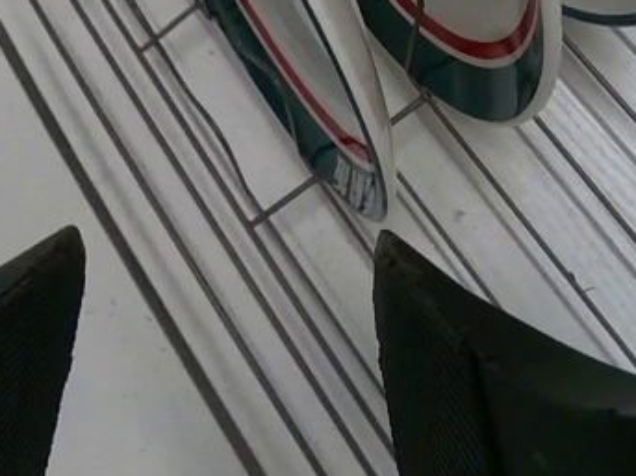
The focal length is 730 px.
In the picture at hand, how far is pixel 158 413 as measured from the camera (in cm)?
37.4

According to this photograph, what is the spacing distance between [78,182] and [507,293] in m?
0.229

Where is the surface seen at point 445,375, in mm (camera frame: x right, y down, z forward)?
(16, 17, 96)

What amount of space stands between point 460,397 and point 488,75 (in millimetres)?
196

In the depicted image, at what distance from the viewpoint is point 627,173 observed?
324mm

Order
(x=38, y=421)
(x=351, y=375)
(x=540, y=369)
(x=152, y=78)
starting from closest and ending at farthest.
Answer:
(x=540, y=369), (x=38, y=421), (x=351, y=375), (x=152, y=78)

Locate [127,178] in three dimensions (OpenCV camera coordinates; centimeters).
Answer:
(-10.3, -3.2, 38.5)

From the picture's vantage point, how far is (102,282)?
0.386m

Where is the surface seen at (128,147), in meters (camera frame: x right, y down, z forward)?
(-0.103, -0.049, 0.386)

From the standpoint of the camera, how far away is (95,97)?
0.392 metres

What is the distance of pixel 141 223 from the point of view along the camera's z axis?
0.381 m

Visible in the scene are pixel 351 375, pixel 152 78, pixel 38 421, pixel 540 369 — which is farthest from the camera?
pixel 152 78

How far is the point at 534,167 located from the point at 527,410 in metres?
0.280

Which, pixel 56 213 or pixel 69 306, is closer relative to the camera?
pixel 69 306

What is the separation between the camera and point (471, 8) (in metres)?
0.257

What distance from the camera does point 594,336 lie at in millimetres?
325

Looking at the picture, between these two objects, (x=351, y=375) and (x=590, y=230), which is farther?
(x=351, y=375)

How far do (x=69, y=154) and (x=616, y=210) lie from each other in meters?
0.277

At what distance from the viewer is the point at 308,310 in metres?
0.357

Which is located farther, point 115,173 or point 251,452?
point 115,173

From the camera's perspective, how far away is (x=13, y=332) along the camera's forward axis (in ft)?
0.349

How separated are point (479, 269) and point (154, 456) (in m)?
0.186

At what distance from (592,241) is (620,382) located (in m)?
0.261
